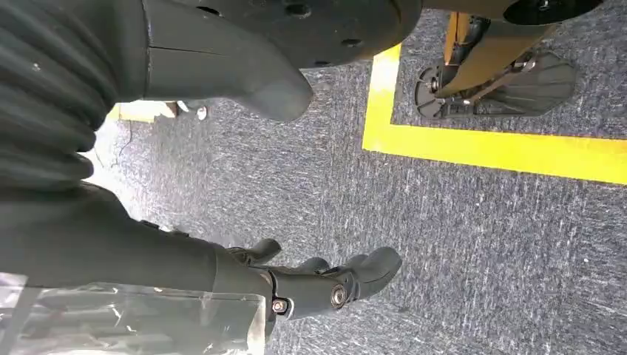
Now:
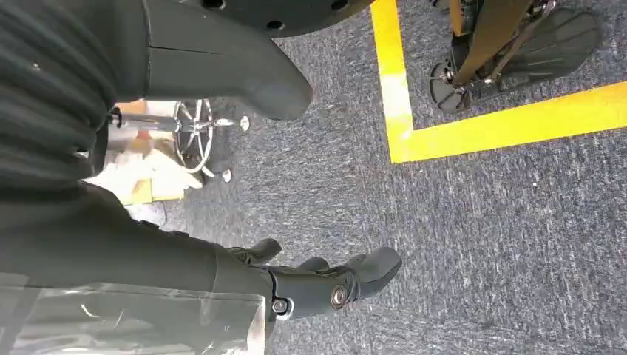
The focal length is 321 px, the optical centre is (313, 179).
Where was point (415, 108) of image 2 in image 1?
[397, 103]
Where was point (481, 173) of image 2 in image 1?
[437, 181]
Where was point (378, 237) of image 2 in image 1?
[332, 212]
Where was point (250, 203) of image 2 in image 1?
[219, 147]
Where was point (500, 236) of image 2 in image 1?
[436, 240]
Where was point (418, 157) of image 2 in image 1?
[387, 150]
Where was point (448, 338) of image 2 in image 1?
[369, 312]
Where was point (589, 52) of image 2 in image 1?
[559, 102]
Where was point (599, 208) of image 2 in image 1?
[520, 238]
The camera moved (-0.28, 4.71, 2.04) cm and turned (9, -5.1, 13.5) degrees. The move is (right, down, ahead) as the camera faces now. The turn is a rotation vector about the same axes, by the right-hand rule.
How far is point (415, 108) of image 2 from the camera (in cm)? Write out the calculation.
Same point in image 1: (397, 103)
Lens distortion: small
Without the rotation = (397, 103) rotated by (-9, 5.1, -13.5) degrees = (411, 133)
Parallax in y = 133 - 108 = 25 px
Pixels from centre = 133 - 179 = -46 px
Depth = (focal length * move down - pixels from centre * move ahead) / parallax = (321 * 4.71 - (-46) * 2.04) / 25 = (1511.91 - (-93.84)) / 25 = 1605.75 / 25 = 64.2 cm
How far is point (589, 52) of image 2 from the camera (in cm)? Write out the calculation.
Same point in image 1: (559, 102)
Lens distortion: small
Without the rotation = (559, 102) rotated by (-9, 5.1, -13.5) degrees = (576, 90)
Parallax in y = 90 - 52 = 38 px
Pixels from centre = 90 - 179 = -89 px
Depth = (focal length * move down - pixels from centre * move ahead) / parallax = (321 * 4.71 - (-89) * 2.04) / 38 = (1511.91 - (-181.56)) / 38 = 1693.47 / 38 = 44.6 cm
